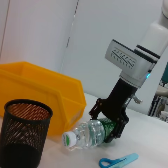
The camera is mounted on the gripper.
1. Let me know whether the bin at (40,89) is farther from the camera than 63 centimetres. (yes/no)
No
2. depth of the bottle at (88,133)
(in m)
Around 0.45 metres.
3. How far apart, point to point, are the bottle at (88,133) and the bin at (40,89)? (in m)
Just about 0.14 metres.
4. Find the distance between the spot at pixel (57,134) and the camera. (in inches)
The camera is 19 inches from the spot at pixel (57,134).
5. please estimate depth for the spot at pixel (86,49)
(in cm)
Depth: 86 centimetres.
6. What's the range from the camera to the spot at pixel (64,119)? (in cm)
That's 47 centimetres.
